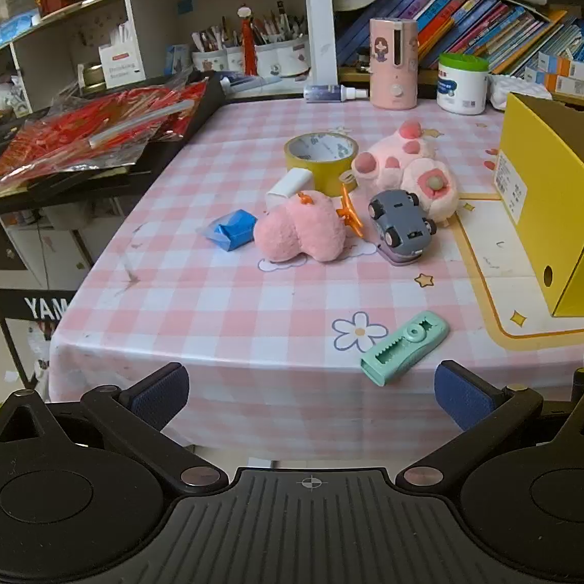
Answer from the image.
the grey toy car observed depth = 12.0 in.
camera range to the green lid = 21.8 in.
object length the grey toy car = 2.5 in.
